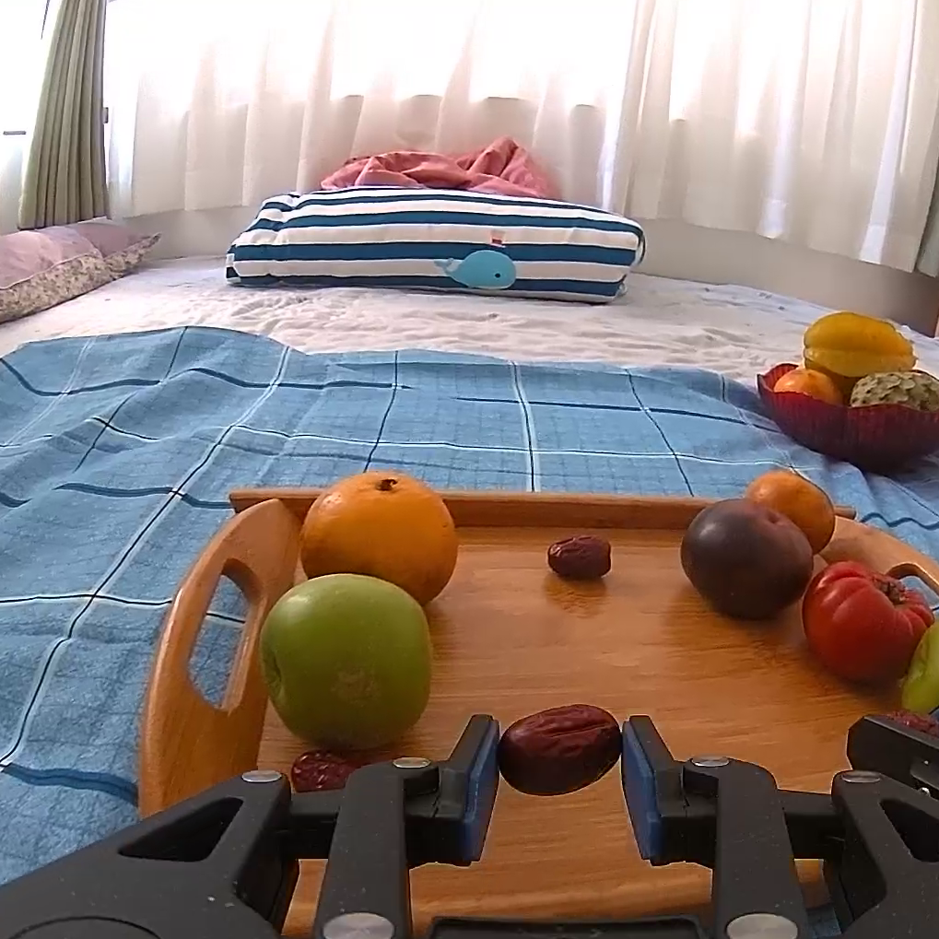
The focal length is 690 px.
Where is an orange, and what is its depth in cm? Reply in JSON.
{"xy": [380, 535], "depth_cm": 26.5}
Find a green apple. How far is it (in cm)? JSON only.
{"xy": [345, 660], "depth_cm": 19.8}
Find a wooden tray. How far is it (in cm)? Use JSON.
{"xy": [615, 649], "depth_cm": 29.6}
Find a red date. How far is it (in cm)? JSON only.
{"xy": [559, 761], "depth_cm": 14.5}
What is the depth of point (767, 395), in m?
0.631
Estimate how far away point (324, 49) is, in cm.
122.4
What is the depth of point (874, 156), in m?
1.467
